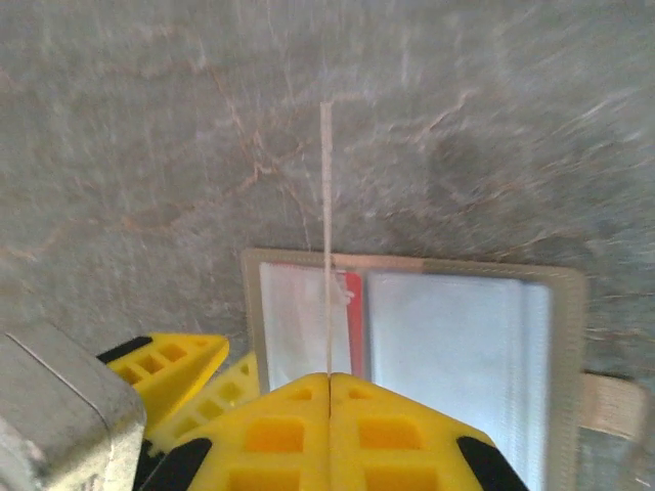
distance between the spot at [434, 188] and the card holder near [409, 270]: 3.7 centimeters
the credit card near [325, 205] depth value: 18.9 centimeters
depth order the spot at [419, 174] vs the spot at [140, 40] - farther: the spot at [140, 40]
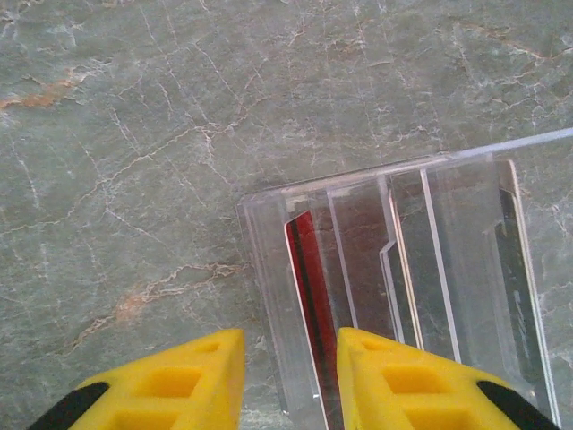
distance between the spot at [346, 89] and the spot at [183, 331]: 13.4 centimeters
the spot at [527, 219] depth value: 16.9 centimeters
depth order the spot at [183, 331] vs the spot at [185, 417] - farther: the spot at [183, 331]
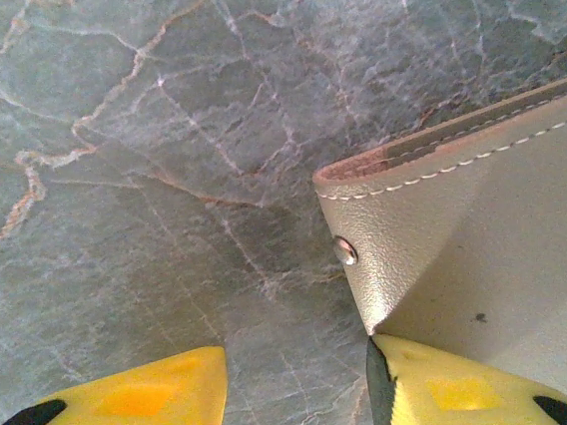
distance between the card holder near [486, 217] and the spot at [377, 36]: 3.9 centimeters
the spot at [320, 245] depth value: 8.8 centimeters
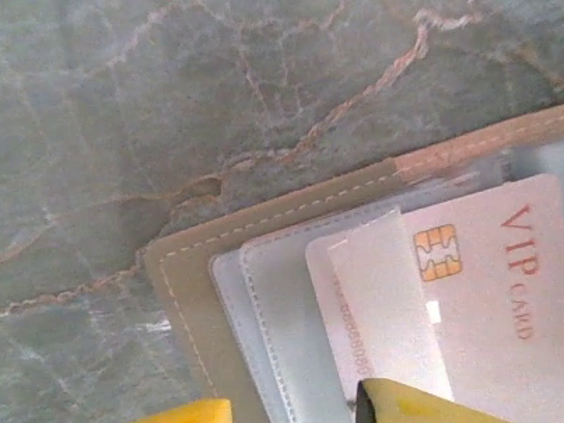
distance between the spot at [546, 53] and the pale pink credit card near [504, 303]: 5.5 centimeters
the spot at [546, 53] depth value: 11.8 centimeters
